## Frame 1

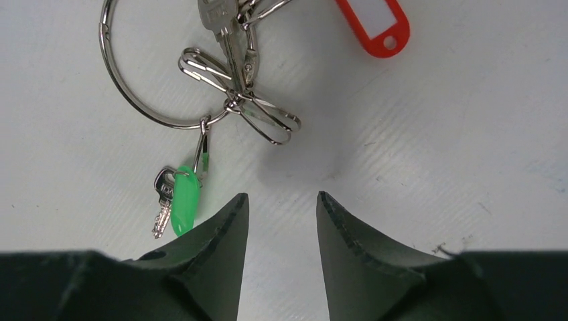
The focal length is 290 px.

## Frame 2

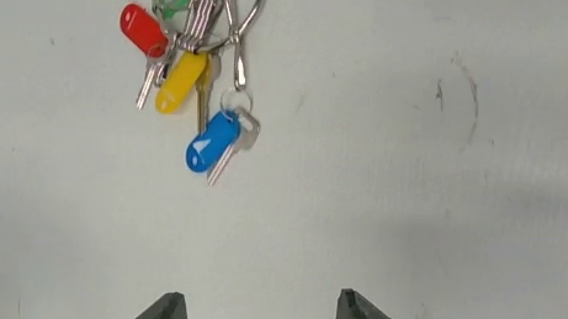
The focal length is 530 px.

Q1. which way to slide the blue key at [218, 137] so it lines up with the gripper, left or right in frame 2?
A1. Right.

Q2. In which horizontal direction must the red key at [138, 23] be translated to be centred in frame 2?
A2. Right.

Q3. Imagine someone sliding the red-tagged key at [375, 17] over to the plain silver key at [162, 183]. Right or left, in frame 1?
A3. Left.

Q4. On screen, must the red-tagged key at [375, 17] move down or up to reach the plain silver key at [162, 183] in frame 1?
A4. Down.

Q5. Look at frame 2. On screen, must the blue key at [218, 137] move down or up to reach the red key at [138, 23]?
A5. Up.

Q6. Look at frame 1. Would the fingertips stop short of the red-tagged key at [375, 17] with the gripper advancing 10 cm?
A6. No.

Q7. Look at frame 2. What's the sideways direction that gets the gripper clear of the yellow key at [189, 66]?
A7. Right.

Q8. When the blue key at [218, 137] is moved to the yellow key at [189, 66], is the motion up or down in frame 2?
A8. Up.

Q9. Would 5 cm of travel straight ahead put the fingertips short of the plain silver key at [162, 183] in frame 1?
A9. No.

